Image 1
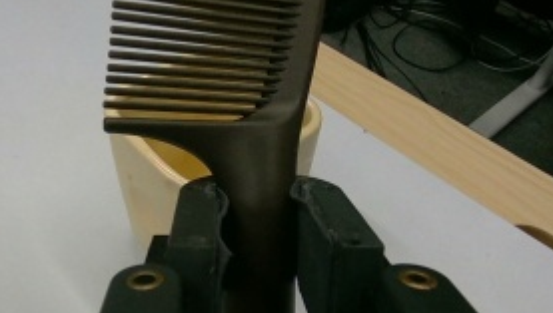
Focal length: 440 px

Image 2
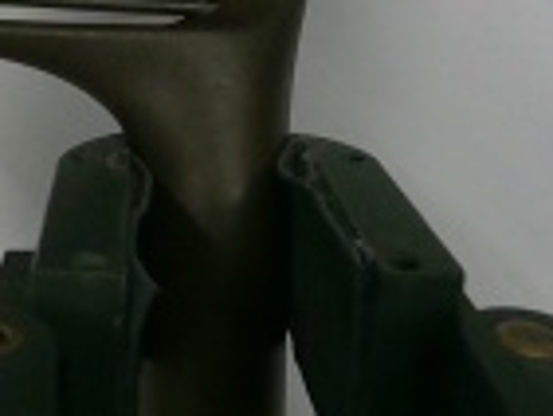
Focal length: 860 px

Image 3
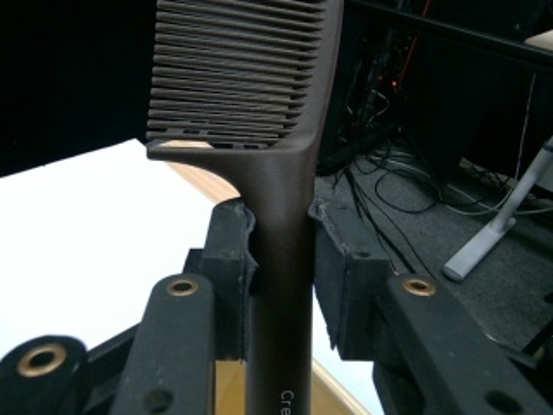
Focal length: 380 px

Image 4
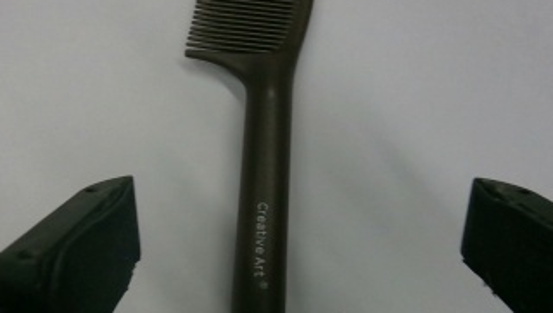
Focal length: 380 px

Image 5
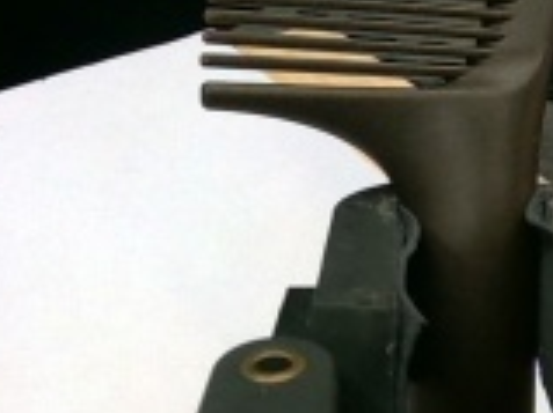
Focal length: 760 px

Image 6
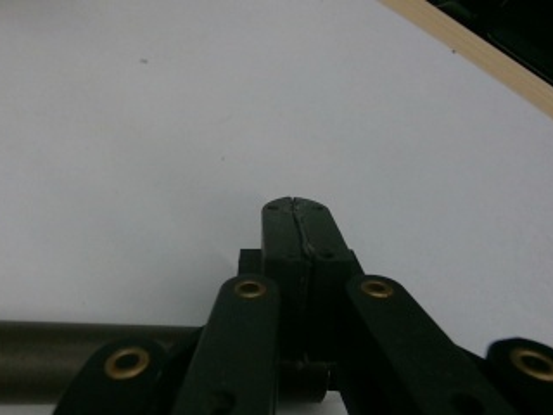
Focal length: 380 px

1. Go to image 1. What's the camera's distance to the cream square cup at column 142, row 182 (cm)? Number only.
19.3
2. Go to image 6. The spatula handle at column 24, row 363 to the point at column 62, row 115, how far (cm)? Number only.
9.0
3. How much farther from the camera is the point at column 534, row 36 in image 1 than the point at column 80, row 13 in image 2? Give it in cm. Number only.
167.0
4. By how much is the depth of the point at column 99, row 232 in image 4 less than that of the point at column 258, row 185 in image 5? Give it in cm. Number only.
35.5
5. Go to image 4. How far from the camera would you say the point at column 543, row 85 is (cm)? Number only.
19.3
